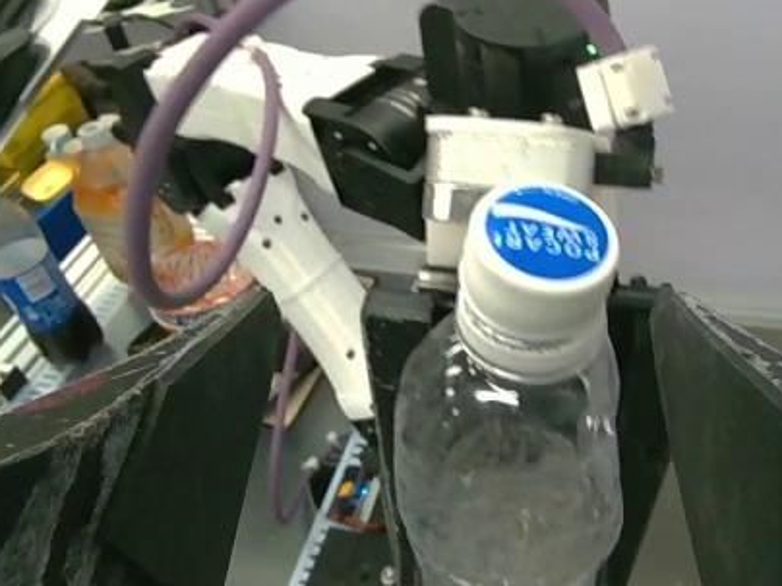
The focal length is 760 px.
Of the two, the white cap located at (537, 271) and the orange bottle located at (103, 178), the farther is the orange bottle.
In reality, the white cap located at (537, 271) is 3 cm wide.
